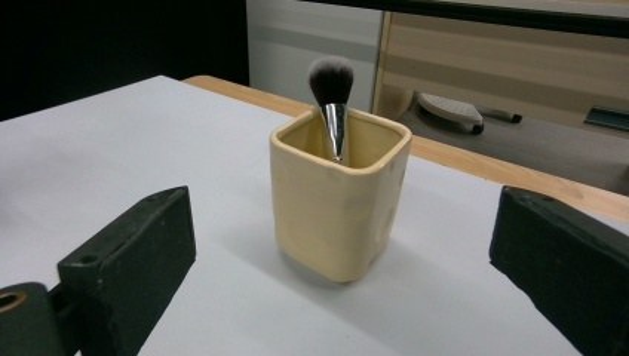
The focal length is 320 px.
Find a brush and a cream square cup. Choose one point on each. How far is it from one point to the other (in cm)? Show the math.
Brush: at (331, 71), depth ≈ 23.5 cm
Cream square cup: at (334, 200), depth ≈ 20.0 cm
Difference in the image plane ≈ 9.2 cm
Depth difference = 23.5 − 20.0 = 3.5 cm
Straight-line distance = √(difference in the image plane² + depth difference²) = √(9.2² + 3.5²) = 9.8 cm
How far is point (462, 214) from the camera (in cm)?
32.3
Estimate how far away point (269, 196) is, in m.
0.339
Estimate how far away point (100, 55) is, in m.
1.065
